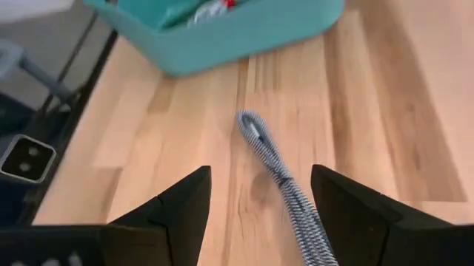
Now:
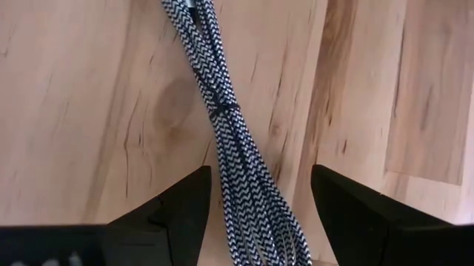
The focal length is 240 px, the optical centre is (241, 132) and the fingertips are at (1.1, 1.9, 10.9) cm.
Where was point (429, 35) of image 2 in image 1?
[401, 115]
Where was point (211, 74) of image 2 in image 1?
[275, 165]
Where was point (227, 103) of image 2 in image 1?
[286, 177]
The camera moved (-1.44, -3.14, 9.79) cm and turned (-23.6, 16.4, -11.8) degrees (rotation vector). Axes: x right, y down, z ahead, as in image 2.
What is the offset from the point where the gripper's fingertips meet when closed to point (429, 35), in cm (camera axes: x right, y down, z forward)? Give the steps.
In image 1: (401, 115)
Lens distortion: small
With the camera's turn undone = (401, 115) rotated by (23.6, -16.4, 11.8) degrees = (334, 43)
Shift in x = 334 - 429 = -95 px
Pixels from centre = 334 - 241 = 93 px
Depth = (focal length × move right - pixels from centre × move ahead) / shift = (240 × (-1.44) - 93 × 9.79) / (-95) = (-345.6 - 910.47) / (-95) = -1256.07 / (-95) = 13.2 cm
Right of the camera ≈ 10.5 cm
Down from the camera ≈ -5.5 cm
Offset = (right, down, depth) - fingertips = (10.5, -5.5, 13.2) - (1.1, 1.9, 10.9) = (9.4, -7.4, 2.3) cm
Would closing now pinch that exact spot? no
